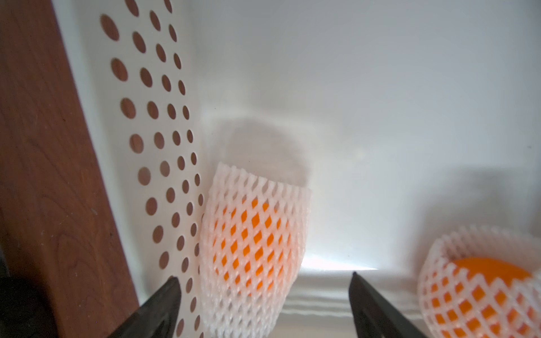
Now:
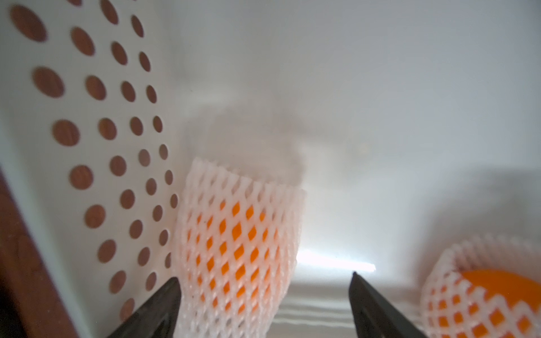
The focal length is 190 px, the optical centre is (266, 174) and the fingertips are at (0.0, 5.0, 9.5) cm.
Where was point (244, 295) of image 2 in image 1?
[262, 273]
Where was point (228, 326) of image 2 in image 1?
[248, 300]
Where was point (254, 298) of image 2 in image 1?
[270, 276]
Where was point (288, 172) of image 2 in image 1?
[296, 174]
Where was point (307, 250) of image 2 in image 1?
[313, 244]
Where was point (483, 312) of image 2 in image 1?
[466, 290]
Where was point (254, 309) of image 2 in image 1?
[270, 286]
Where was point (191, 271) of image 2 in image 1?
[216, 254]
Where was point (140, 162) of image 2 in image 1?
[178, 166]
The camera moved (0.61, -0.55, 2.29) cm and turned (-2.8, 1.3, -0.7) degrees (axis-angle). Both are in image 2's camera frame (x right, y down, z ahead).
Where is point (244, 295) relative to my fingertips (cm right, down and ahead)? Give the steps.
Same point in image 1: (262, 273)
Lens distortion: small
Corrected for the turn = (262, 273) rotated by (2.8, -1.3, 0.7) degrees = (257, 261)
Disparity in y = 261 - 295 = -34 px
Pixels from centre = 261 - 174 = 87 px
Depth = (focal length × move down - pixels from centre × move ahead) / disparity = (190 × (-0.55) - 87 × 2.29) / (-34) = (-104.5 - 199.23) / (-34) = -303.73 / (-34) = 8.9 cm
Right of the camera ≈ -1.0 cm
Down from the camera ≈ 5.3 cm
From the fingertips = (right, down, depth) - fingertips = (-1.0, 5.3, 8.9) - (0.0, 5.0, 9.5) = (-1.0, 0.3, -0.6) cm
Would closing now pinch that exact spot? yes
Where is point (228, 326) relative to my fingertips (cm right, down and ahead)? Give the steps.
Same point in image 1: (248, 300)
Lens distortion: small
Corrected for the turn = (248, 300) rotated by (2.8, -1.3, 0.7) degrees = (243, 287)
Disparity in y = 287 - 326 = -39 px
Pixels from centre = 287 - 174 = 113 px
Depth = (focal length × move down - pixels from centre × move ahead) / disparity = (190 × (-0.55) - 113 × 2.29) / (-39) = (-104.5 - 258.77) / (-39) = -363.27 / (-39) = 9.3 cm
Right of the camera ≈ -1.8 cm
Down from the camera ≈ 7.0 cm
From the fingertips = (right, down, depth) - fingertips = (-1.8, 7.0, 9.3) - (0.0, 5.0, 9.5) = (-1.8, 2.0, -0.2) cm
Would closing now pinch that exact spot? maybe
